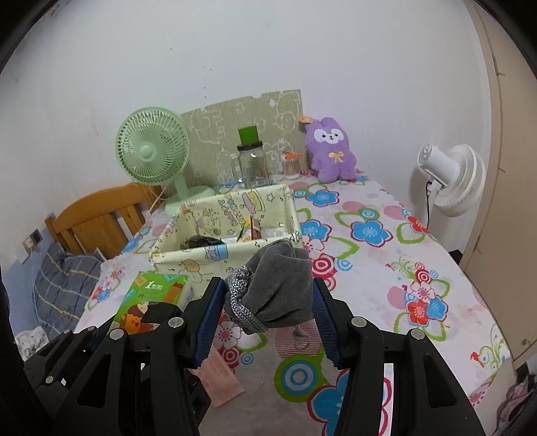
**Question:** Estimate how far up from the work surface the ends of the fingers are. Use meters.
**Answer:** roughly 0.128 metres

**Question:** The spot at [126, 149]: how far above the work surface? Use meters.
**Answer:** roughly 0.235 metres

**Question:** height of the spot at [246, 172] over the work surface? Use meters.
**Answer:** roughly 0.065 metres

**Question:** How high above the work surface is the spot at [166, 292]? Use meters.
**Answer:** roughly 0.131 metres

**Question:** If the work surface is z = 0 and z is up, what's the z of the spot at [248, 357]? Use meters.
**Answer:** roughly 0.000 metres

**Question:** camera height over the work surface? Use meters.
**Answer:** roughly 0.228 metres

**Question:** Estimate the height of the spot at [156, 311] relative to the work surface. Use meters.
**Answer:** roughly 0.130 metres

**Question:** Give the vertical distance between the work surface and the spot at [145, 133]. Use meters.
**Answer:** roughly 0.255 metres

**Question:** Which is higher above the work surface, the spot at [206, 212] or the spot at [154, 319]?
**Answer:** the spot at [154, 319]

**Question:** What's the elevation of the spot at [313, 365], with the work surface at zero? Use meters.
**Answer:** roughly 0.000 metres

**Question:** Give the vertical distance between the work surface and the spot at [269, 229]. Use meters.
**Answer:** roughly 0.020 metres

